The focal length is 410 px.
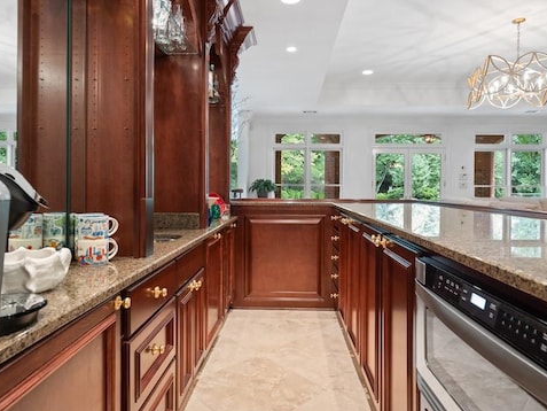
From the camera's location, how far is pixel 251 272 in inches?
136

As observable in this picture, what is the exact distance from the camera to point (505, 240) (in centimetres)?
105

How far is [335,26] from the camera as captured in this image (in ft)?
11.2

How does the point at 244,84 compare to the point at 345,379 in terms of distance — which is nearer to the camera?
the point at 345,379

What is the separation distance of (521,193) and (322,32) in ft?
23.5

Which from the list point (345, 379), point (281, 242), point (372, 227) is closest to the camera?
point (372, 227)

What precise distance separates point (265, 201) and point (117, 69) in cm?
230

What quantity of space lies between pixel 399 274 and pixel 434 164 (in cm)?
801

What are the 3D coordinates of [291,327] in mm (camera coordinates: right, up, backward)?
(138, -905, -3057)

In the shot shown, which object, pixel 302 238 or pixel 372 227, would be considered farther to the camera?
pixel 302 238

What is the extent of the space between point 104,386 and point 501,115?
917cm

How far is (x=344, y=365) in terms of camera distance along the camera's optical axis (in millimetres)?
2444

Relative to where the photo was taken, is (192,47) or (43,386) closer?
(43,386)

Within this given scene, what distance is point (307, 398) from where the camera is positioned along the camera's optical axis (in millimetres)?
2078

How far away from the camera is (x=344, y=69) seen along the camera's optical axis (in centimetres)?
626

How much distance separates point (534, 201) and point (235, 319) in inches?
196

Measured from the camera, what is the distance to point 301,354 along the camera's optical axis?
2.60 m

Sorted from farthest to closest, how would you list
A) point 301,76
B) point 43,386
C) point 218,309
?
1. point 301,76
2. point 218,309
3. point 43,386

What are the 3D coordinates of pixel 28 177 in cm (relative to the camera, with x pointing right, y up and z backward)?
(-81, 9, -136)

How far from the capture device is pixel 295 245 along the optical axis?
3.38 metres

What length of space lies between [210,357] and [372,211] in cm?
133

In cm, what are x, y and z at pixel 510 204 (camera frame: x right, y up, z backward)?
(277, 1, -470)

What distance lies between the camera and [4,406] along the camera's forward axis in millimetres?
651
